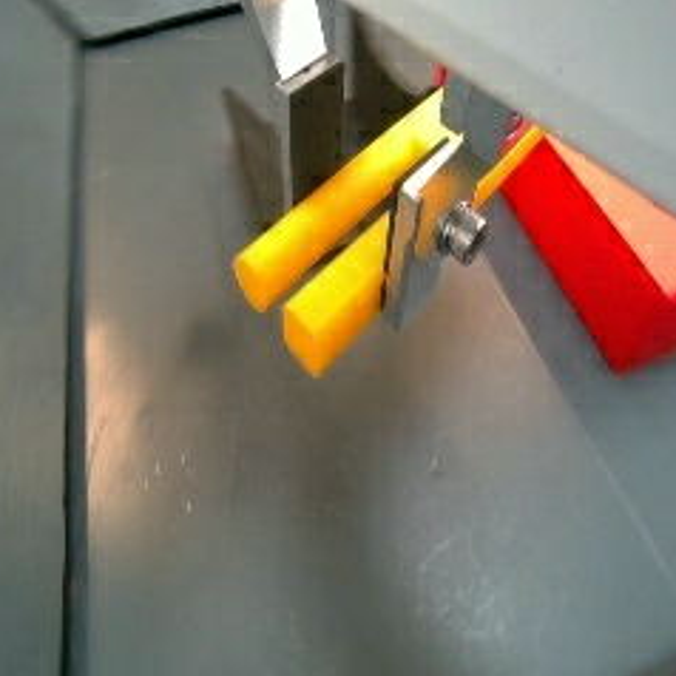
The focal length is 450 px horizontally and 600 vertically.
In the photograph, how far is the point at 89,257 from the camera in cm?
29.5

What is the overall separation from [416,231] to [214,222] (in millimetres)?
220

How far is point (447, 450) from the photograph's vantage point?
22.4 centimetres

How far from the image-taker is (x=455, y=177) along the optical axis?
0.12 meters

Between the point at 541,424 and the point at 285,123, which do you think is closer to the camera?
the point at 285,123

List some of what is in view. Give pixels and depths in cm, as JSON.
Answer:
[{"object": "board", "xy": [603, 257], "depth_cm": 23.5}]

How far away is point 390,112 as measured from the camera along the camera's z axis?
29.2 centimetres

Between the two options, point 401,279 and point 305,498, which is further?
point 305,498

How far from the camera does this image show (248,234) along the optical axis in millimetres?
301

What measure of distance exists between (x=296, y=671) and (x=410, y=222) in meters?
0.14

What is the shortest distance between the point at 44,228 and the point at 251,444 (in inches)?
7.10

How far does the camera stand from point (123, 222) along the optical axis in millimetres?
309

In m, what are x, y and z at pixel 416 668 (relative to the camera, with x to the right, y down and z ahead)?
(0.032, 0.101, 0.180)

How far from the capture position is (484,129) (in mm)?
109

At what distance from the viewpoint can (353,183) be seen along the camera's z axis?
0.16 m

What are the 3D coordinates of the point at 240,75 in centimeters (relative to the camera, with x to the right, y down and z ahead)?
(-8.9, -17.8, 39.8)

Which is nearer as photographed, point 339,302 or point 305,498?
point 339,302

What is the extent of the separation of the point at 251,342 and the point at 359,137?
0.15 m
